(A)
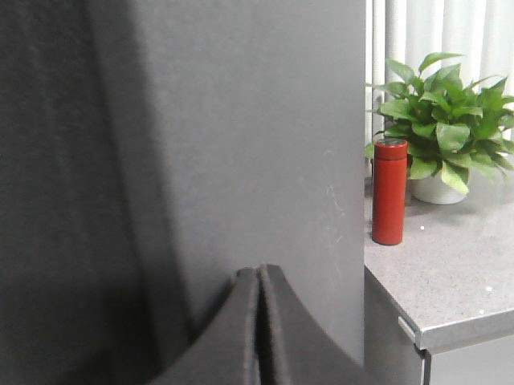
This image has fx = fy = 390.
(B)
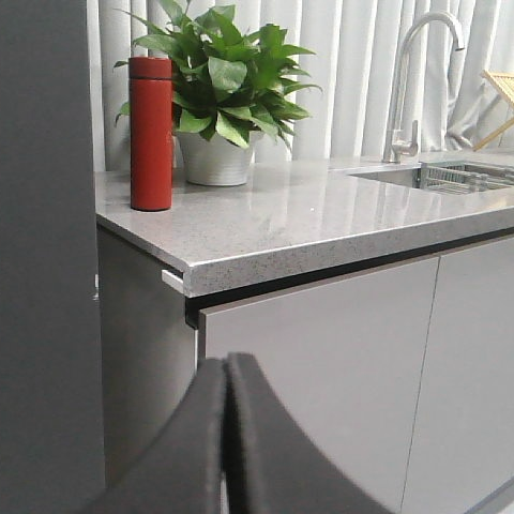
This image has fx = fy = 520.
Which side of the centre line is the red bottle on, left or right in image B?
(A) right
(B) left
B
